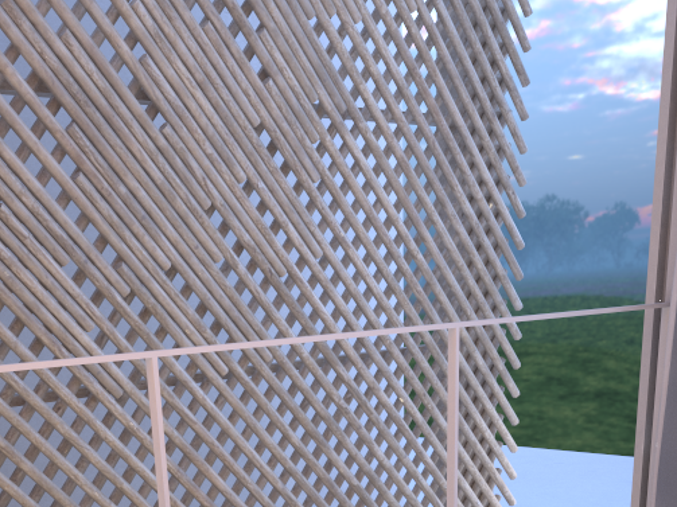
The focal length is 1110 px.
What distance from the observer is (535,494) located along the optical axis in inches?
421

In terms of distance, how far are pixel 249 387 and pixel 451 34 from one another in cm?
150

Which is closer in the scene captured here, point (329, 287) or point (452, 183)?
point (329, 287)

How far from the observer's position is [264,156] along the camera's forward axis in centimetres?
384

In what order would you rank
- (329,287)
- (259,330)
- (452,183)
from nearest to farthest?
(259,330) < (329,287) < (452,183)

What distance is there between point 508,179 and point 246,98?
135cm

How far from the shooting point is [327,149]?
4.07m

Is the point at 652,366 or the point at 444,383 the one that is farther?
the point at 444,383

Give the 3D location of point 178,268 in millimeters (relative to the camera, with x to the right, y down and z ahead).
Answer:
(-473, 37, 3558)

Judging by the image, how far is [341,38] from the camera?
4195mm

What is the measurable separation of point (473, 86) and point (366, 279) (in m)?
0.87

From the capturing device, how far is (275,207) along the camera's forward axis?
3.86 m

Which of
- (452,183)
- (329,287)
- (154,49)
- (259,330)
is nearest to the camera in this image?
(154,49)

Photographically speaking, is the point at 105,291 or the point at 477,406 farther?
the point at 477,406

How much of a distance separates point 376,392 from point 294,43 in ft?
3.65

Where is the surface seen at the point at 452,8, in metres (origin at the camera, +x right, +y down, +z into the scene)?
(0.39, -0.77, 4.63)

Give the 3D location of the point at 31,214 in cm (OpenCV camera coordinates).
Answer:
(-81, -10, 320)

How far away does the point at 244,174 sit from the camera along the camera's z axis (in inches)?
148

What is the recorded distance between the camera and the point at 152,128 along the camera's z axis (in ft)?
11.5

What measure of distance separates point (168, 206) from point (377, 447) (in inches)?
47.4

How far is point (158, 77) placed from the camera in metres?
3.54

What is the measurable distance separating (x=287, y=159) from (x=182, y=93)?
1.47ft

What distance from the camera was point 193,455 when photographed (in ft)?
11.6
